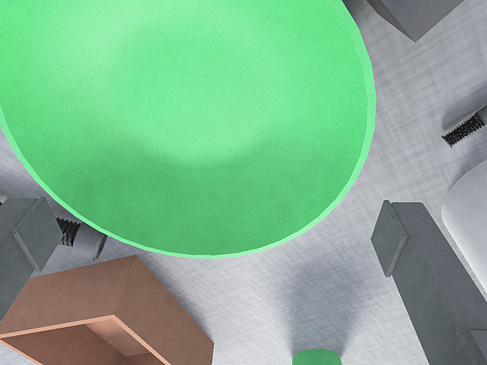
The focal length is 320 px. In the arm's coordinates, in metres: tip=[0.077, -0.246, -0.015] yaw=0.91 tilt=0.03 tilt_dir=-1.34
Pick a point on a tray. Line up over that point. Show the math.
Tray: pixel (102, 299)
Where the gripper would land: (231, 111)
Error right in the picture ≈ -0.085 m
Error up in the picture ≈ -0.120 m
Picture right, in the arm's axes = (cos(yaw), sin(yaw)) = (cos(0.91), sin(0.91)) = (0.614, 0.790)
Picture up, in the arm's axes = (-sin(yaw), cos(yaw)) = (-0.790, 0.614)
Move = error right × picture right + error up × picture up = -0.085 × (0.614, 0.790) + (-0.120) × (-0.790, 0.614) = (0.043, -0.141) m
New position = tip + move = (0.077, -0.246) + (0.043, -0.141) = (0.120, -0.387) m
Distance to move = √(0.043² + (-0.141)²) = 0.147 m
Lined up before moving (within 0.02 m)? 0.147 ≥ 0.02, so no
